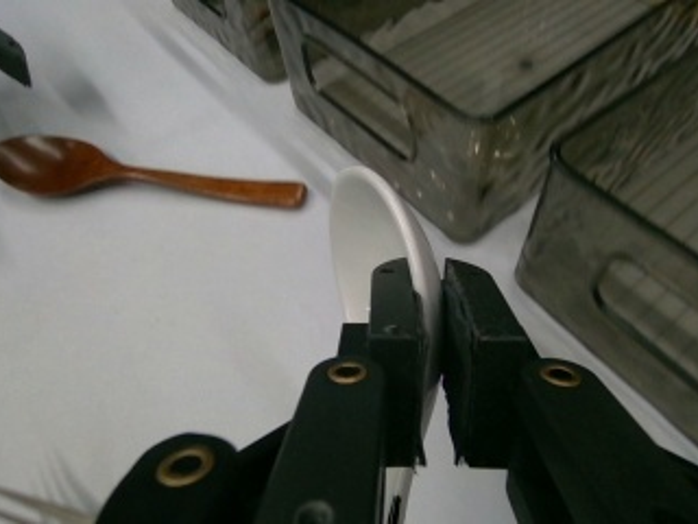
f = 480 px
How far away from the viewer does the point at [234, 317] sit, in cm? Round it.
I'd estimate 22 cm.
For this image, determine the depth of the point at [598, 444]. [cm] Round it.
Depth: 5 cm.
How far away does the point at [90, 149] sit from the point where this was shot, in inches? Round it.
That's 11 in.
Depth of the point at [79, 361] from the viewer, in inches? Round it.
Looks like 9 in.
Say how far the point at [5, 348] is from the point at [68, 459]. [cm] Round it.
Around 7 cm.
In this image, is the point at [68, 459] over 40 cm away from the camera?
no
